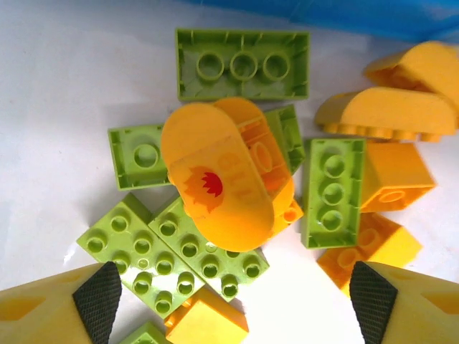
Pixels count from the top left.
Moving rightward in the image from the green lego at (252, 64), is the gripper heading away from or toward the lime green brick at (153, 272)?
Answer: away from
When passing the lime green brick at (153, 272) over to the green lego at (252, 64), does the object travel leftward in the photo?
Answer: no
